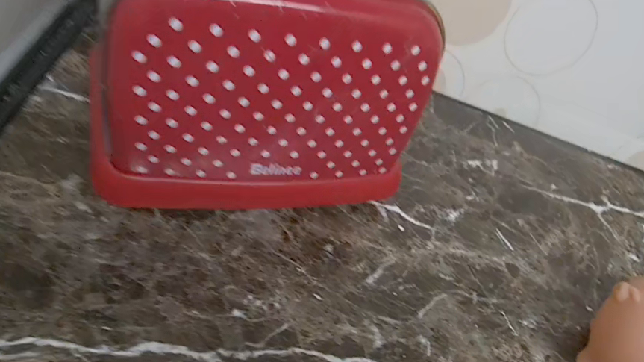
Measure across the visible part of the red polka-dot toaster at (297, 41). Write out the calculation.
True size ≈ 23.1 cm
Edge pixels: (103, 29), (442, 51)
Size in the image = sqrt((442 - 103)^2 + (51 - 29)^2) = 340 px
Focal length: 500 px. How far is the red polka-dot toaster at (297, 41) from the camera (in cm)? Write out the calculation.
Depth = focal length * true size / size in the image = 500 * 23.1 / 340 = 34.0 cm
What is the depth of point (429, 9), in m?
0.358
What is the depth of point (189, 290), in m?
0.392
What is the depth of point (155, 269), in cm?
39.3
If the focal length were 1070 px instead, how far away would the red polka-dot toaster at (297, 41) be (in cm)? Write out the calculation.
Depth = focal length * true size / size in the image = 1070 * 23.1 / 340 = 72.7 cm
